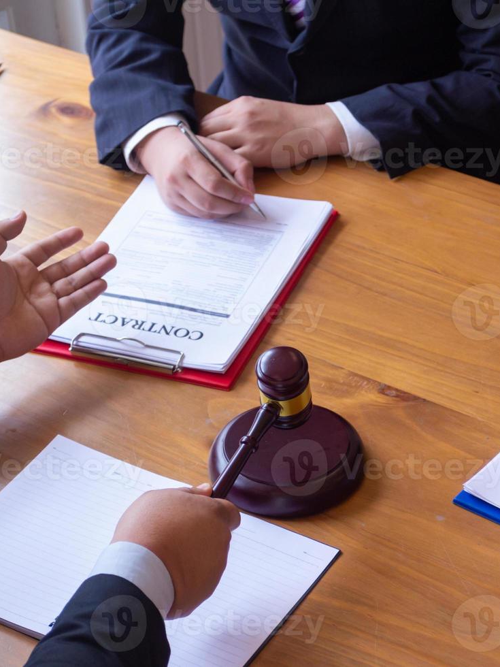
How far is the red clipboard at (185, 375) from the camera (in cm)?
107.3
